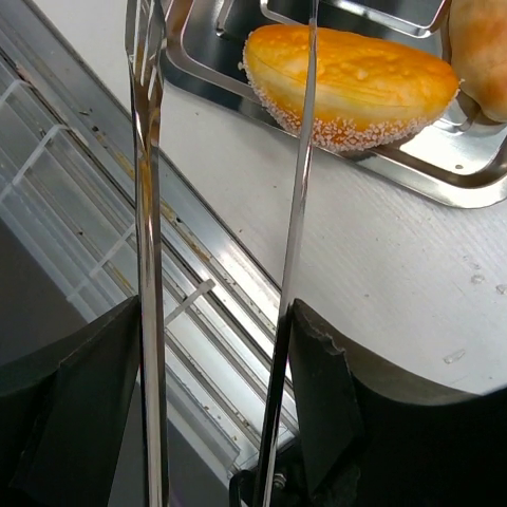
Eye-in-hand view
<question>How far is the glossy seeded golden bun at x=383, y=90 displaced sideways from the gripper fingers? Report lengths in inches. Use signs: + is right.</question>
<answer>+3.2</answer>
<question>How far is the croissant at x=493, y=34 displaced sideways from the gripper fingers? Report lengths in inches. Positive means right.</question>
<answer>+5.5</answer>
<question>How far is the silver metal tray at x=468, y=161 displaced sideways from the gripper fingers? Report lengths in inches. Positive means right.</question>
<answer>+5.9</answer>
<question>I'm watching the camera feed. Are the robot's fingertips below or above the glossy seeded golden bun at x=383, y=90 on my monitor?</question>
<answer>below</answer>
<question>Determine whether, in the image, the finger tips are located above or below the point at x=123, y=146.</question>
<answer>below</answer>
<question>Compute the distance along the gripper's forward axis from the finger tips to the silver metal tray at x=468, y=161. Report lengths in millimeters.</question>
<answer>126</answer>
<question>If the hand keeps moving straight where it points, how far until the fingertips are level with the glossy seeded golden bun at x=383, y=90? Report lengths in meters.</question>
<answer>0.116</answer>
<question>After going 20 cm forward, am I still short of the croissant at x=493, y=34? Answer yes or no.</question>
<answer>no</answer>
